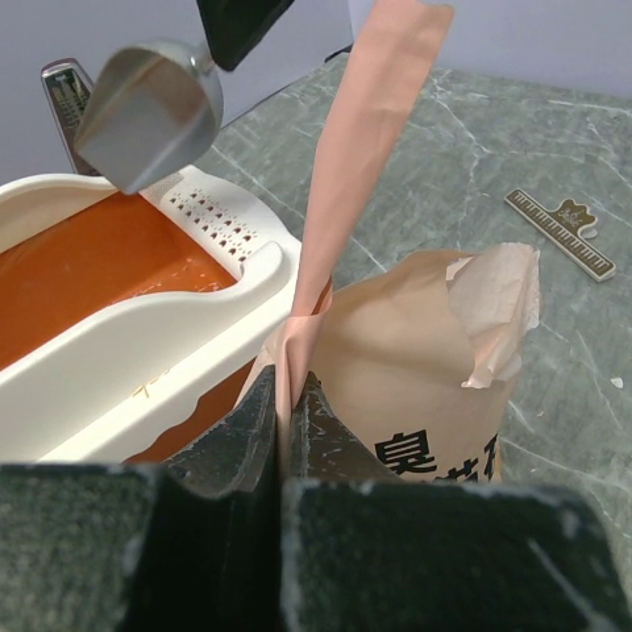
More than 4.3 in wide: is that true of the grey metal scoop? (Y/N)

N

